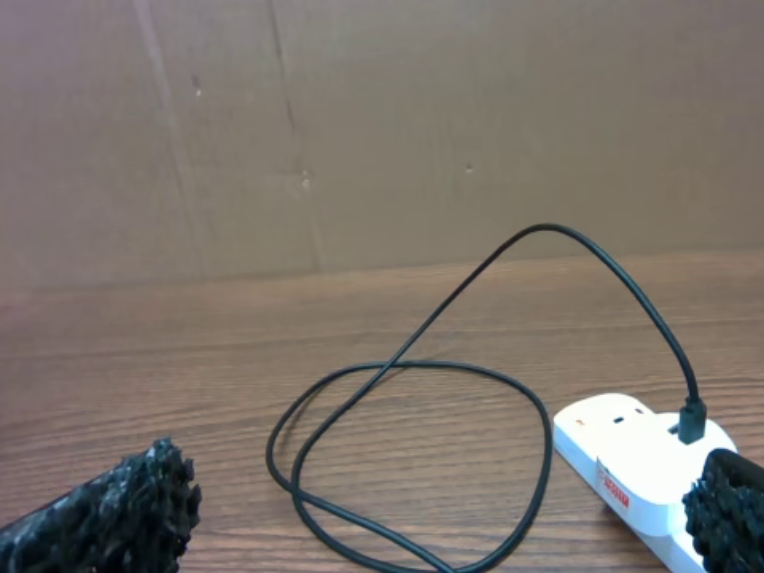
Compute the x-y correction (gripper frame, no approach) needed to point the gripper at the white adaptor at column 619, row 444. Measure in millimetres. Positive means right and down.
(+88, +117)
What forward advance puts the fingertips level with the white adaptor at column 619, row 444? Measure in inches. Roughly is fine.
5
